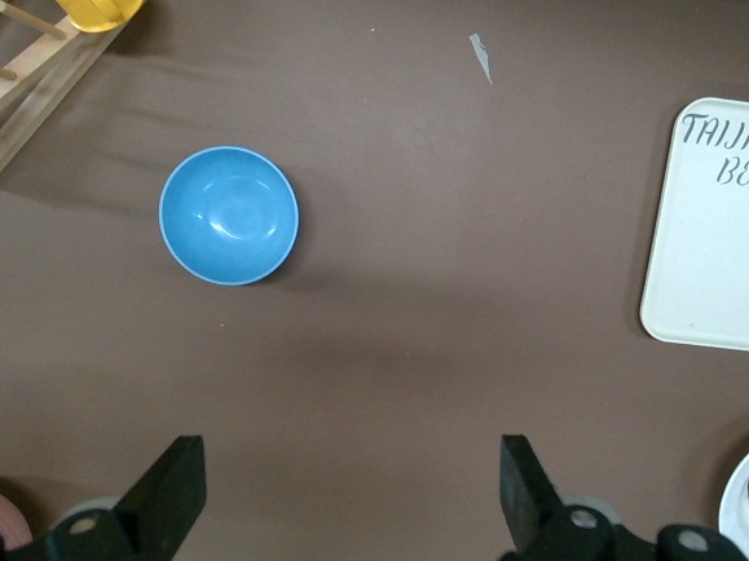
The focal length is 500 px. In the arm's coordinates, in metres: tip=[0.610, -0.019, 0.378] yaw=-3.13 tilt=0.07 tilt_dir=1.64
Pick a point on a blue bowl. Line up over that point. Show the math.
Blue bowl: at (228, 202)
Spot straight below the gripper: (375, 259)
Offset right in the picture ≈ -0.151 m
Offset up in the picture ≈ 0.067 m
Picture right, in the arm's axes = (cos(yaw), sin(yaw)) = (cos(-3.13), sin(-3.13)) = (-1.000, -0.012)
Picture up, in the arm's axes = (-sin(yaw), cos(yaw)) = (0.012, -1.000)
Move = offset right × picture right + offset up × picture up = -0.151 × (-1.000, -0.012) + 0.067 × (0.012, -1.000) = (0.152, -0.065) m
Goal = tip + move = (0.610, -0.019) + (0.152, -0.065) = (0.762, -0.084) m
Distance to move = √(0.152² + (-0.065)²) = 0.165 m
Lined up to begin with (within 0.02 m)? 0.165 ≥ 0.02, so no
